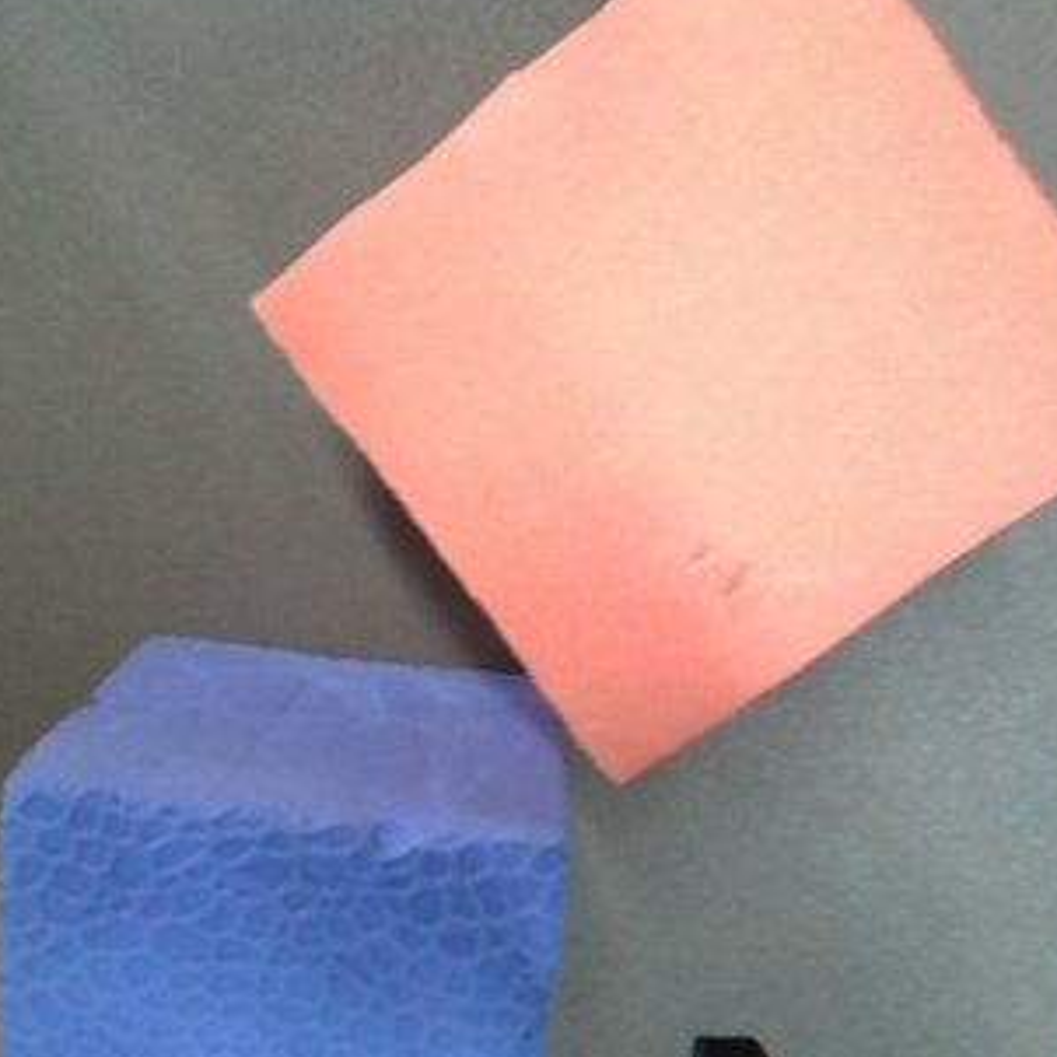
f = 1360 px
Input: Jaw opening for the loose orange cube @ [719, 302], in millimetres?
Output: Approximately 60mm.
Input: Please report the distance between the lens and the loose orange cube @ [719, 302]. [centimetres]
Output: Approximately 12.1cm.
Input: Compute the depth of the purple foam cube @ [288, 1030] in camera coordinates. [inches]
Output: Approximately 5.6in.
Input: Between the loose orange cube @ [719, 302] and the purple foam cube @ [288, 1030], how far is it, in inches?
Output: Approximately 3.3in.
